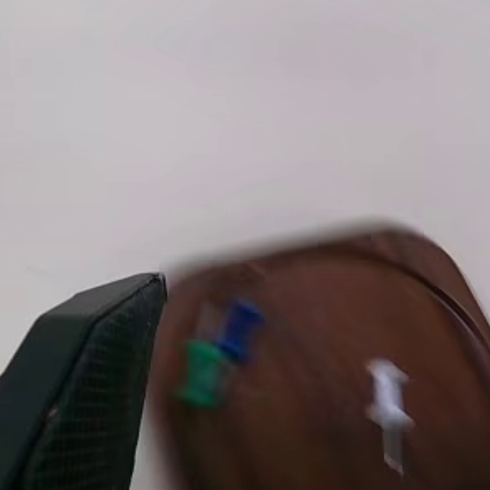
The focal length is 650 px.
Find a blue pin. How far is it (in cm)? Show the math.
Pixel: (245, 317)
Edge pixels: (227, 354), (250, 305)
Apparent size = sqrt((250 - 227)**2 + (354 - 305)**2) = 54 px
Real size ~ 1.3 cm
Depth = focal length * real size / apparent size = 650 * 1.3 / 54 = 15.6 cm
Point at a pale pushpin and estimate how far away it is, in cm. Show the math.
Pixel: (206, 369)
Edge pixels: (197, 406), (211, 343)
Apparent size = sqrt((211 - 197)**2 + (406 - 343)**2) = 65 px
Real size ~ 1.5 cm
Depth = focal length * real size / apparent size = 650 * 1.5 / 65 = 15.0 cm
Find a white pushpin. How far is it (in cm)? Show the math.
Pixel: (386, 411)
Edge pixels: (384, 360), (396, 470)
Apparent size = sqrt((396 - 384)**2 + (470 - 360)**2) = 111 px
Real size ~ 2.6 cm
Depth = focal length * real size / apparent size = 650 * 2.6 / 111 = 15.2 cm
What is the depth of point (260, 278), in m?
0.165
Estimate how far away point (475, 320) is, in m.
0.183
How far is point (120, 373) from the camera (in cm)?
8.2
